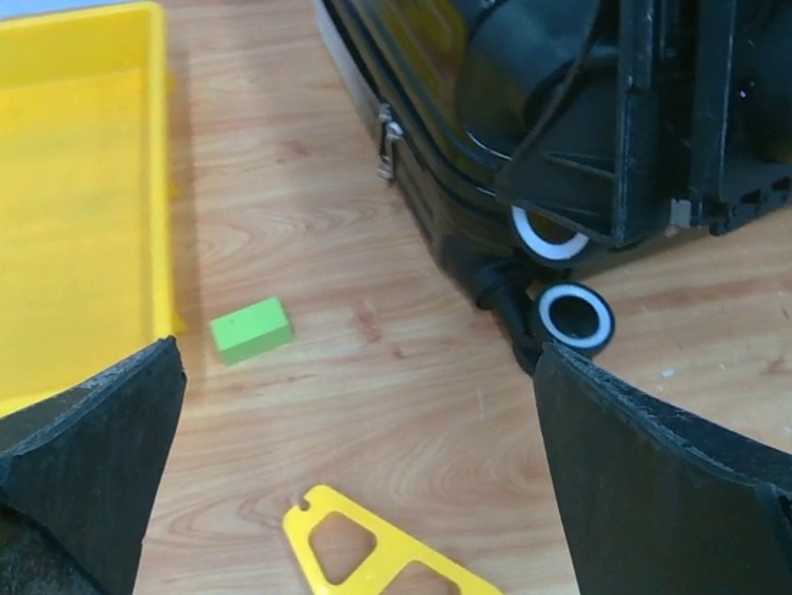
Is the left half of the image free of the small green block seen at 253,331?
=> no
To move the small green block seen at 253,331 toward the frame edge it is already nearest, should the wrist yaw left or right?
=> right
